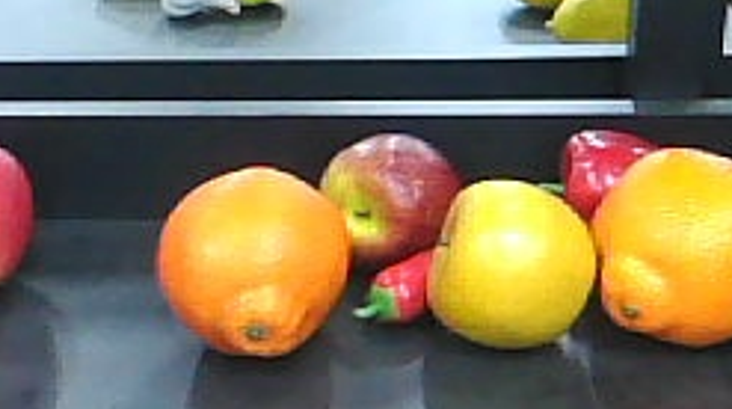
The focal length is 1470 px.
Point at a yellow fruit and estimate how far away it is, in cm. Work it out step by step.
Position in the image: (514, 265)
Endpoints: (488, 346), (540, 189)
Size in pixels = sqrt((540 - 488)^2 + (346 - 189)^2) = 165 px
True size: about 8.0 cm
Distance = focal length * true size / size in pixels = 1470 * 8.0 / 165 = 71.3 cm
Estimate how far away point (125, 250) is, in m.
0.87
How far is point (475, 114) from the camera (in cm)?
85.7
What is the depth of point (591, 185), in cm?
77.6
